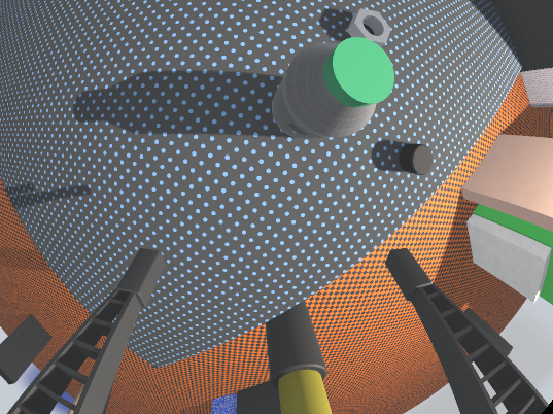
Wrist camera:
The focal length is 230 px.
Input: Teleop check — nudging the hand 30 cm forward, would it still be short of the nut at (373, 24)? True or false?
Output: false
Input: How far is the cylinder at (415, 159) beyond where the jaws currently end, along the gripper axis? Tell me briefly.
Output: Roughly 11.7 cm ahead of the tips.
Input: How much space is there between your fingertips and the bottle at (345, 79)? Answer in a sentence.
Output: The bottle at (345, 79) is 7.7 cm away.
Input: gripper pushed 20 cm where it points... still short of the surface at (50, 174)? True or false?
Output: false
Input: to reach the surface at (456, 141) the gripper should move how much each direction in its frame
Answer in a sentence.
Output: Travel 24.9 cm right, 2.7 cm up and 15.0 cm forward.
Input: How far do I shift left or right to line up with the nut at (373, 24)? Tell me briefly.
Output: Estimate: 11.4 cm right.
